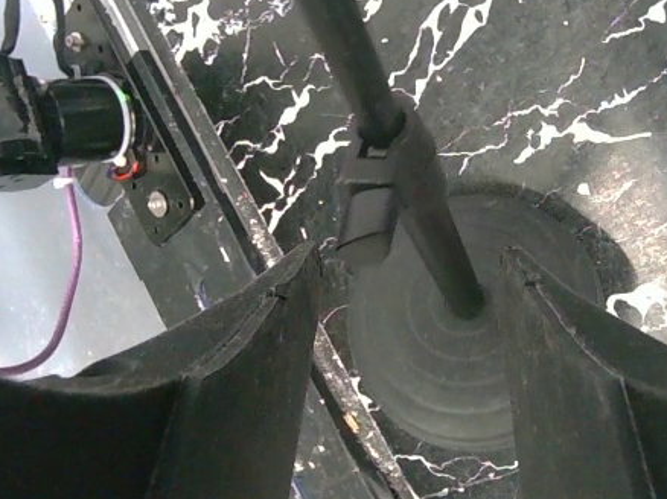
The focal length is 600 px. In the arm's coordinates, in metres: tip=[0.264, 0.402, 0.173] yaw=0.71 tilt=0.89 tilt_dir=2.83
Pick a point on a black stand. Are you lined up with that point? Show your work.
Black stand: pixel (437, 382)
Where the gripper would land if lowered straight down: (407, 258)
Offset right in the image ≈ -0.040 m (as if seen from straight overhead; perspective puts the point's pixel right of the landing spot)
Offset up in the image ≈ -0.080 m
Image right, in the arm's axes = (cos(yaw), sin(yaw)) = (cos(0.71), sin(0.71)) = (0.758, 0.652)
Image up, in the arm's axes = (-sin(yaw), cos(yaw)) = (-0.652, 0.758)
Move = offset right × image right + offset up × image up = -0.040 × (0.758, 0.652) + (-0.080) × (-0.652, 0.758) = (0.022, -0.087) m
New position = tip + move = (0.264, 0.402) + (0.022, -0.087) = (0.286, 0.315) m
Length of the move = √(0.022² + (-0.087)²) = 0.090 m
Lined up (within 0.02 m)? 0.090 ≥ 0.02, so no
